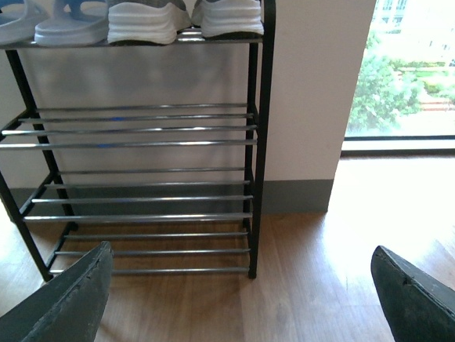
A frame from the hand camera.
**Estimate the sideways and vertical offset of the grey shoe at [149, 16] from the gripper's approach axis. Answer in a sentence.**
It's 9.2 cm to the left and 5.6 cm up.

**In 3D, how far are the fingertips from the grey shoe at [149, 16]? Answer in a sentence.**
The grey shoe at [149, 16] is 37.5 cm away.

